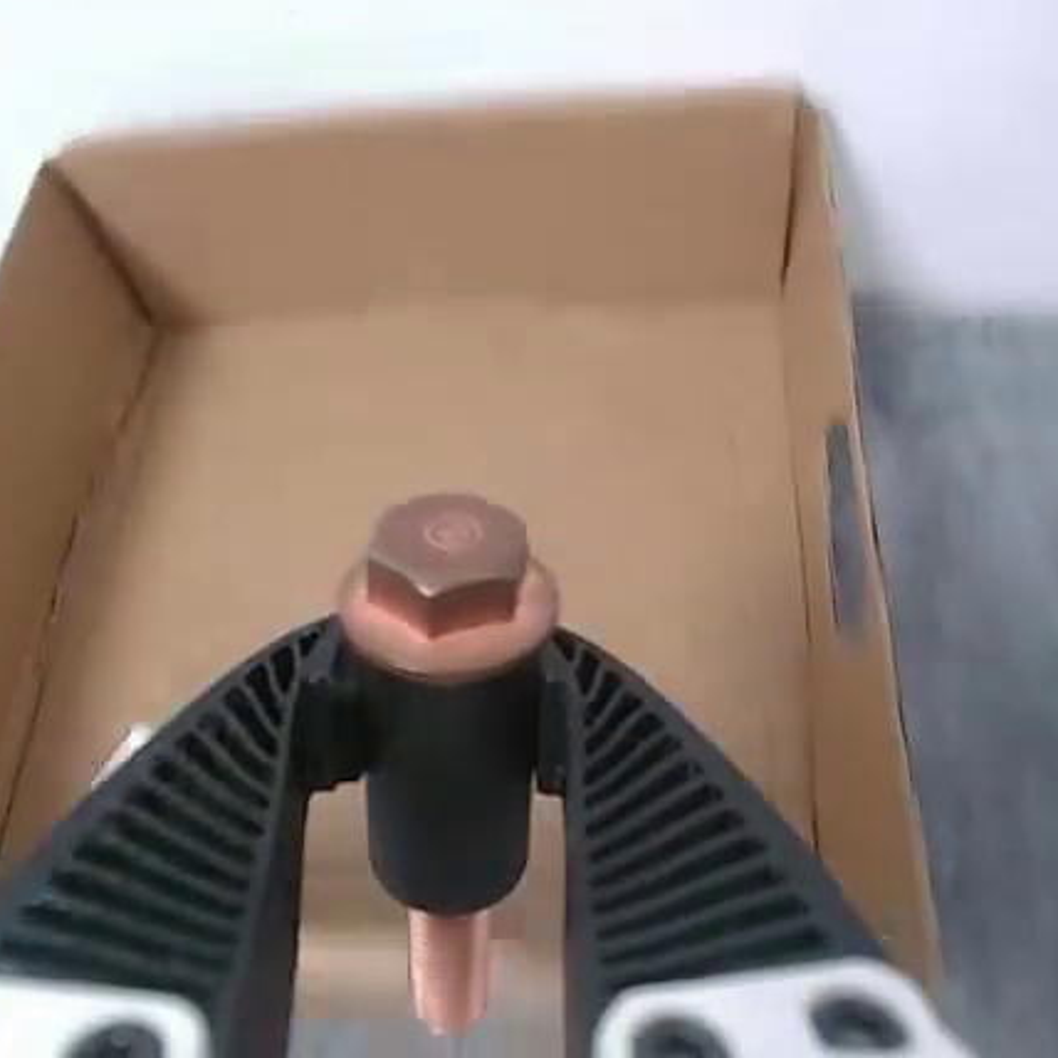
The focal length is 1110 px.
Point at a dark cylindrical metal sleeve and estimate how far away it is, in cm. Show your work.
Pixel: (451, 767)
Edge pixels: (365, 789), (529, 786)
Size in the image = sqrt((529 - 365)**2 + (789 - 786)**2) = 164 px
Actual size ~ 1.9 cm
Depth = focal length * actual size / size in the image = 1110 * 1.9 / 164 = 12.9 cm
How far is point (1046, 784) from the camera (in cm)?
24.0
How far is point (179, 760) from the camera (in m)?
0.101
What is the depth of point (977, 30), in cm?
24.5
